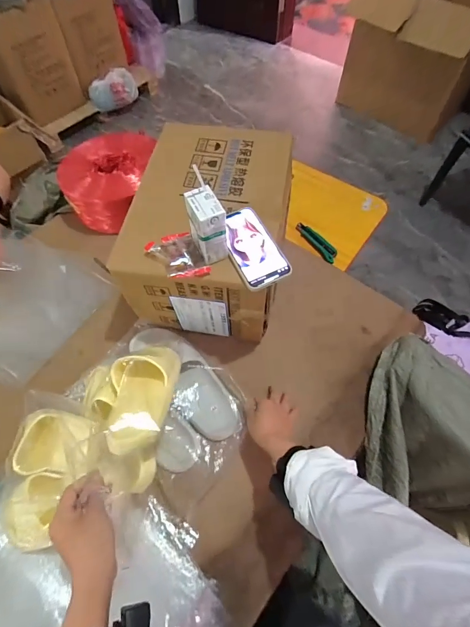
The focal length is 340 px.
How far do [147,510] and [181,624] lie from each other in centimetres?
16.8

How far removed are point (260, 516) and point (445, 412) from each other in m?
0.378

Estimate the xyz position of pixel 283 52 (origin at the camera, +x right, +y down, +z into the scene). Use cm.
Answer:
(31.0, -168.4, 219.9)

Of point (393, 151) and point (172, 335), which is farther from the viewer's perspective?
point (393, 151)

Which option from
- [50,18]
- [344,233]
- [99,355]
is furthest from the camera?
[50,18]

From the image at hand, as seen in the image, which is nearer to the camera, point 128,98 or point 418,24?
point 418,24

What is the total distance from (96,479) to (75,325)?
17.95 inches

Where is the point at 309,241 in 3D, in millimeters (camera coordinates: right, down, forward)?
(192, -185, 879)

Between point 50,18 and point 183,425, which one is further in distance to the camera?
point 50,18

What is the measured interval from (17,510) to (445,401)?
75.2 cm

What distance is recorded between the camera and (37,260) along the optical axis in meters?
0.845

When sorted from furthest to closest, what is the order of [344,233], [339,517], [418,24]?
[418,24] → [344,233] → [339,517]

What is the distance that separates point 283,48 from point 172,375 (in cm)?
248.3

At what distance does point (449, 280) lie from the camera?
4.836 feet

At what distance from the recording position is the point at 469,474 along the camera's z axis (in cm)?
58.7

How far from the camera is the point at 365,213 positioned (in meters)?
0.907

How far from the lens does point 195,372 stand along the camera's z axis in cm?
68.2

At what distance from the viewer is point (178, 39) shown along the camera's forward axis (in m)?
2.162

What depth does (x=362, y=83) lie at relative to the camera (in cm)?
176.4

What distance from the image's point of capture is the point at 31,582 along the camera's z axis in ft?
1.736

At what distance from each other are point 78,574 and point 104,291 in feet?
2.051

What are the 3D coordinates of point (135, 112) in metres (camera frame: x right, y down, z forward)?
(-0.568, -1.153, 1.956)

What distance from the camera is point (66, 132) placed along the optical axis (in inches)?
74.96
